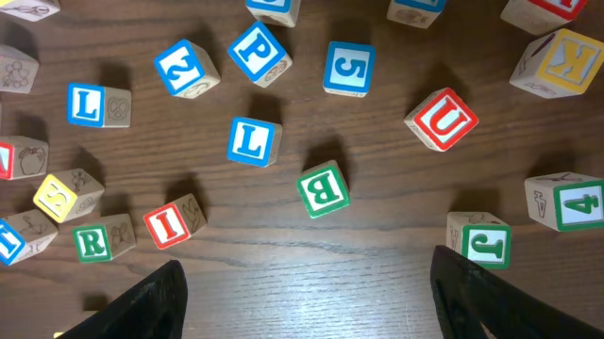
Input: distance from camera to pixel <27, 173> in m?
Output: 0.254 metres
Input: What distance separates pixel <514, 45> from the camera in m?
Output: 0.209 metres
Input: Estimate the camera's range to pixel <221, 295>. Use m.
Output: 0.264 metres
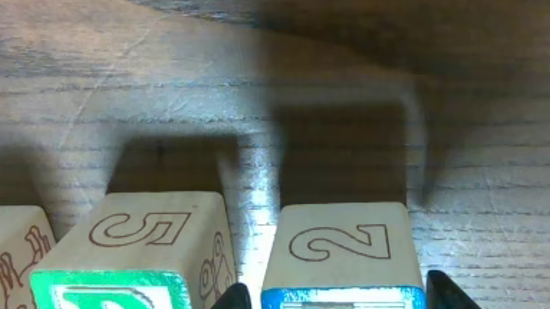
Input: distance from camera to pixel <500, 206> in m?
Output: 0.104 metres
Input: What distance separates pixel <132, 276> from the camera in m?
Output: 0.089 metres
Input: Estimate the camera's range to pixel <108, 92>. Use m.
Output: 0.107 metres
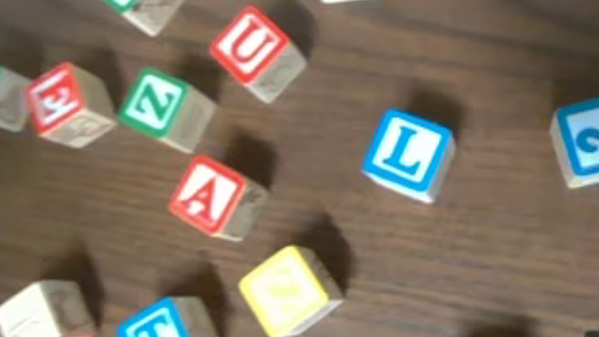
Input: distance from camera to pixel <116, 16> in m?
Output: 0.365 metres
Input: What distance separates pixel <345, 168> from the camera in m?
Output: 0.303 metres
Input: Estimate the camera's range to pixel <311, 99>. Use m.
Output: 0.316 metres
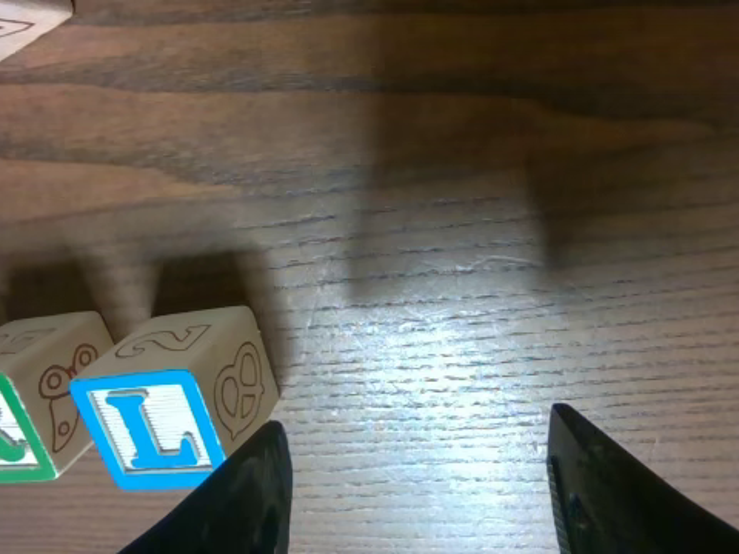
Input: distance from camera to pixel <0, 503> in m?
Output: 0.177 metres
Input: What distance separates pixel <545, 245> from the camera in m?
Output: 0.109 metres
Input: Estimate the camera's range to pixel <665, 459>. Use m.
Output: 0.123 metres
